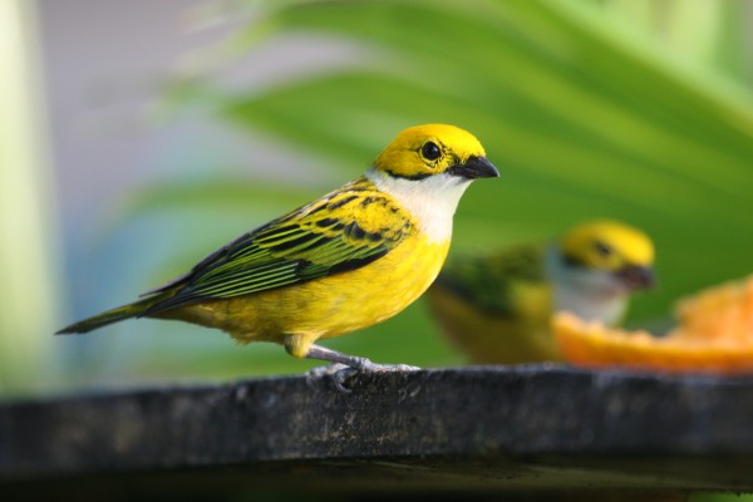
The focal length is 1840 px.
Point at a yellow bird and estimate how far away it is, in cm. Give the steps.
Position in the image: (329, 256)
Edges: (58, 331), (495, 170)
Size in pixels = √((495 - 58)² + (331 - 170)²) = 466 px
Physical size ≈ 12.6 cm
Distance from the camera = focal length · physical size / size in pixels = 1840 · 12.6 / 466 = 49.8 cm
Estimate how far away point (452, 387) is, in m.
0.42
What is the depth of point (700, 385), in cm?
37.0
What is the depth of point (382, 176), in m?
0.51
